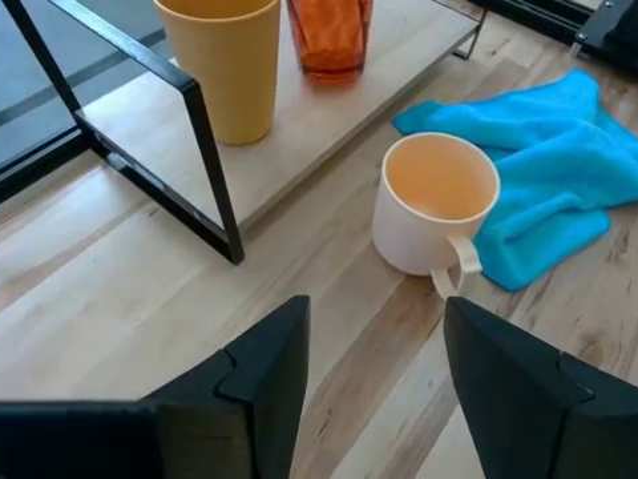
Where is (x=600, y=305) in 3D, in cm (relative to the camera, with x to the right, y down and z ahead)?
(24.1, 5.6, 35.2)

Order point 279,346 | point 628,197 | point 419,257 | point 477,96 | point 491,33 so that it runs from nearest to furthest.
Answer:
1. point 279,346
2. point 419,257
3. point 628,197
4. point 477,96
5. point 491,33

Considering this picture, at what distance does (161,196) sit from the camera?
0.401 metres

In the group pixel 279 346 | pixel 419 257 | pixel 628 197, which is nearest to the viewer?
pixel 279 346

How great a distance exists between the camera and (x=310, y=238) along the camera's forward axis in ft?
1.255

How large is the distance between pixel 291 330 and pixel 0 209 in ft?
1.357

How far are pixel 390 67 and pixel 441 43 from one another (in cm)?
8.1

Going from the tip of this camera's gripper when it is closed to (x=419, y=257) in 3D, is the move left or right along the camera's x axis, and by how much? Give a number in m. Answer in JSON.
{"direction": "right", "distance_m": 0.061}

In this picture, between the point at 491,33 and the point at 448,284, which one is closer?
the point at 448,284

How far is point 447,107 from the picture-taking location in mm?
455

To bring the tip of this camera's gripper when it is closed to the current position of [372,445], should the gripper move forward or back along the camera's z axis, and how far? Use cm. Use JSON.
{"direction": "forward", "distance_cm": 18.3}

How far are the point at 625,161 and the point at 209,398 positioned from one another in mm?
463

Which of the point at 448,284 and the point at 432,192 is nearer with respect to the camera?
the point at 448,284

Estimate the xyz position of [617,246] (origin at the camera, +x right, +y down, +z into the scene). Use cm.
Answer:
(28.1, 0.7, 38.5)

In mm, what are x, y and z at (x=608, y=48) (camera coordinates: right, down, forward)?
(370, -245, 526)

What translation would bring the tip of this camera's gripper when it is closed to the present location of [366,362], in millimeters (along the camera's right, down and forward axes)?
(19, 73, 215)

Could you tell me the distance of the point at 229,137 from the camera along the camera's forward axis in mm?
367

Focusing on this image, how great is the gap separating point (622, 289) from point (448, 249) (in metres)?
0.185

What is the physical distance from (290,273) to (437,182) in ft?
0.477

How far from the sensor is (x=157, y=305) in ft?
1.133

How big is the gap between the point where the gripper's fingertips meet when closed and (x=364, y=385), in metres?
0.224

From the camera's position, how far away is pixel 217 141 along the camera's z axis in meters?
0.380

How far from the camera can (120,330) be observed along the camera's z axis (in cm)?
33.4

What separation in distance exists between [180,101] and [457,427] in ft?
1.187

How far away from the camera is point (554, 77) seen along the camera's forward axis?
1.728 ft

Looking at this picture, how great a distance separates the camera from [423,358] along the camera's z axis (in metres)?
0.325

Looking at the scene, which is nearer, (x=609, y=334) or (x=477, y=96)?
(x=609, y=334)
